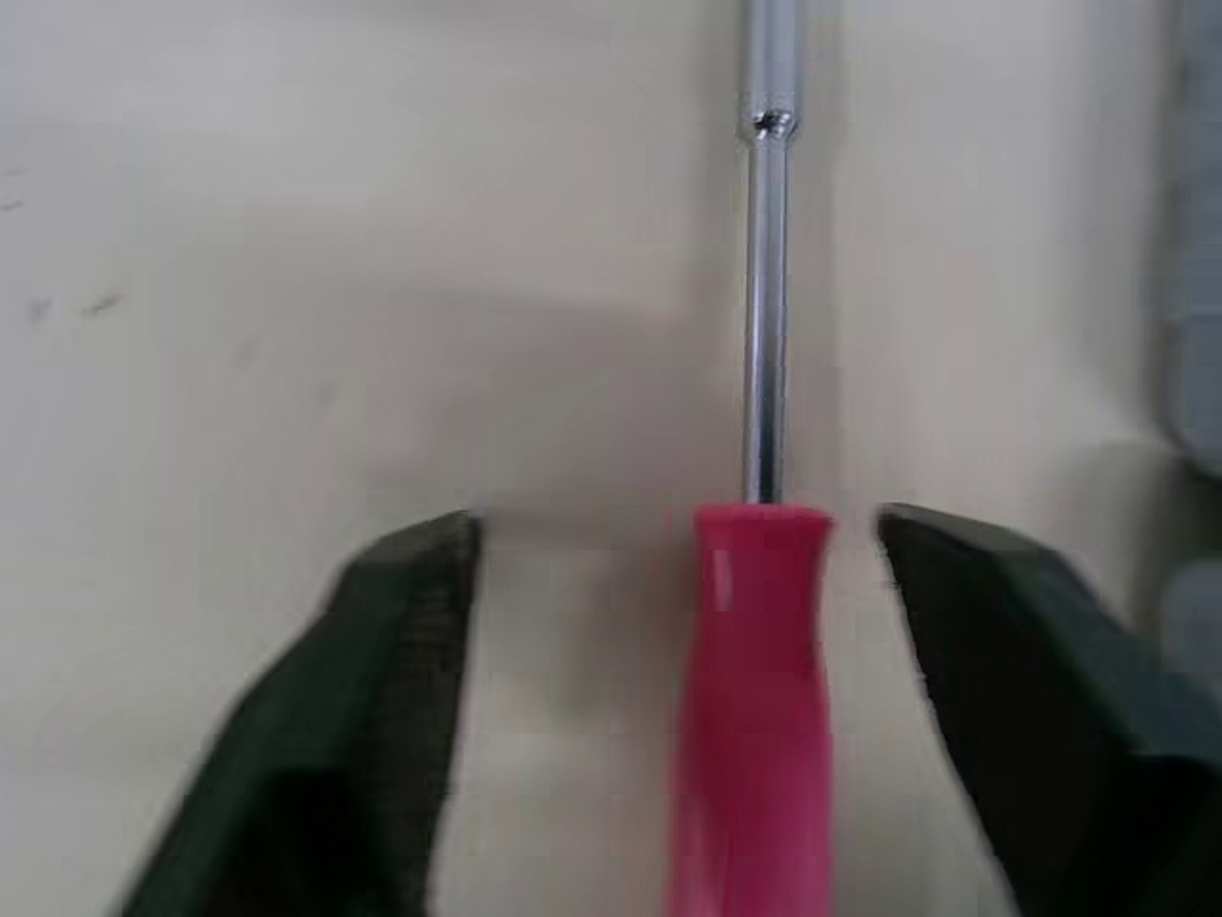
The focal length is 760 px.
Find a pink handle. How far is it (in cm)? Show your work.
Position in the image: (753, 763)
Endpoints: (683, 710), (826, 711)
Span in pixels = sqrt((826 - 683)^2 + (711 - 710)^2) = 143 px
True span: about 1.8 cm
Depth = focal length * true span / span in pixels = 760 * 1.8 / 143 = 9.6 cm
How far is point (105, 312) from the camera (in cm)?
10.2
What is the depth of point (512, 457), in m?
0.11
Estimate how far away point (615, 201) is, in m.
0.11
